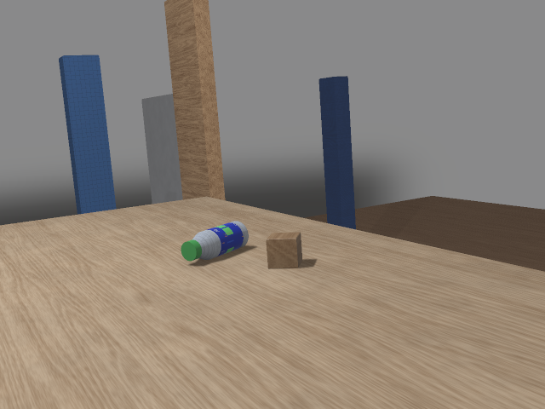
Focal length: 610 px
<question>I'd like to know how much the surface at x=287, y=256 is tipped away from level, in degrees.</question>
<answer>90</answer>
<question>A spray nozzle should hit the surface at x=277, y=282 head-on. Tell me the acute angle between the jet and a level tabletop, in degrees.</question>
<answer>90</answer>
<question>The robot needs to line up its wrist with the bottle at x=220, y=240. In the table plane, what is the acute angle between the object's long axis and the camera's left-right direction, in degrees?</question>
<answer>57</answer>
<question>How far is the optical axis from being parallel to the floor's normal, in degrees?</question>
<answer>81</answer>
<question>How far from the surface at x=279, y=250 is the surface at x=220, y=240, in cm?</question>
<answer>12.4</answer>
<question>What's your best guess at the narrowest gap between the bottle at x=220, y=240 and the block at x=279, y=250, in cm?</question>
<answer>8.7</answer>
